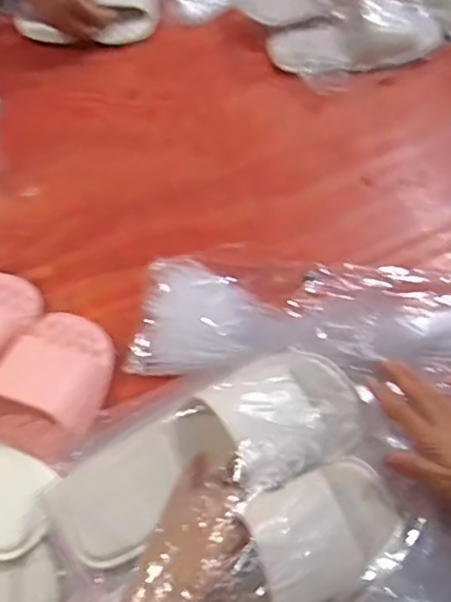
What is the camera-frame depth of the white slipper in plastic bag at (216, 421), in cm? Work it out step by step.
Edge pixels: (55, 528), (352, 382)
Real span across the view ~ 29.6 cm
Span in the image = sqrt((352 - 55)**2 + (528 - 382)**2) = 331 px
Focal length ~ 600 px
Distance from the camera = focal length * real span / span in the image = 600 * 29.6 / 331 = 53.7 cm
